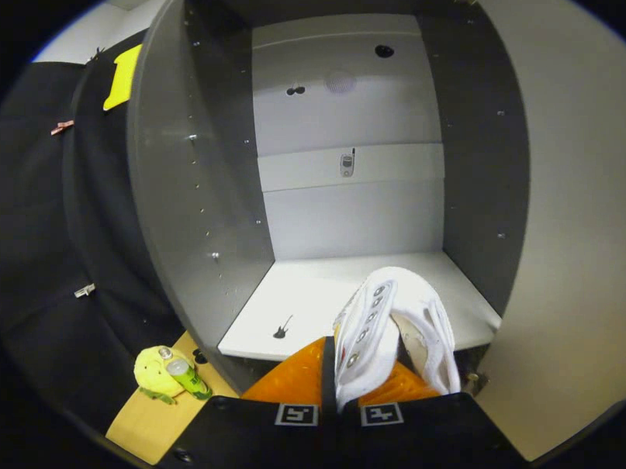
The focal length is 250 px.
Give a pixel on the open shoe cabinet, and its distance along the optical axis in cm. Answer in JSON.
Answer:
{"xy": [336, 136], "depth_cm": 41.0}

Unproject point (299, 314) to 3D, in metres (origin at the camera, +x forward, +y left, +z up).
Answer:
(0.327, 0.020, -0.123)

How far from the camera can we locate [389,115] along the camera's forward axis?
0.381 meters

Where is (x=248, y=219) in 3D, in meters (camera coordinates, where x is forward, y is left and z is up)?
(0.403, 0.105, 0.027)

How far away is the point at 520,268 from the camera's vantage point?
0.177m

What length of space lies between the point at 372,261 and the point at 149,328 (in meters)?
0.853

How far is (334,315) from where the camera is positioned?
31.4 centimetres

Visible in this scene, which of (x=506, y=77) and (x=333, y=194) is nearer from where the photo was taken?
(x=506, y=77)

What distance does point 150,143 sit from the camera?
0.193 meters

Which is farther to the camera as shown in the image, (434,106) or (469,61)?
(434,106)

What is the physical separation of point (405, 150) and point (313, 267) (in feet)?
0.965

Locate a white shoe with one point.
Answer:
[394,322]

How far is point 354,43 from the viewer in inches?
13.20

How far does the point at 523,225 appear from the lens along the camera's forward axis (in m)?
0.186

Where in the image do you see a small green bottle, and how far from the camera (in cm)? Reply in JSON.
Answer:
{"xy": [185, 376], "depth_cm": 40.6}

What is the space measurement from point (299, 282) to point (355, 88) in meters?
0.397

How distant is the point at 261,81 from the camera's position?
38.8 cm

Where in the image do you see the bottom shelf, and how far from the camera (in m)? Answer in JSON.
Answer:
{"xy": [305, 305], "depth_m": 0.345}

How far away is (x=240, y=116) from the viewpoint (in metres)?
0.368

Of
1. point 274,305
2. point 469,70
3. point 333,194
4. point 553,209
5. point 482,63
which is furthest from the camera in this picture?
point 333,194

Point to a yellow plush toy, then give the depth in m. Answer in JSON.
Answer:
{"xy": [153, 372], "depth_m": 0.430}

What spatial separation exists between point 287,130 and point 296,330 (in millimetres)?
370
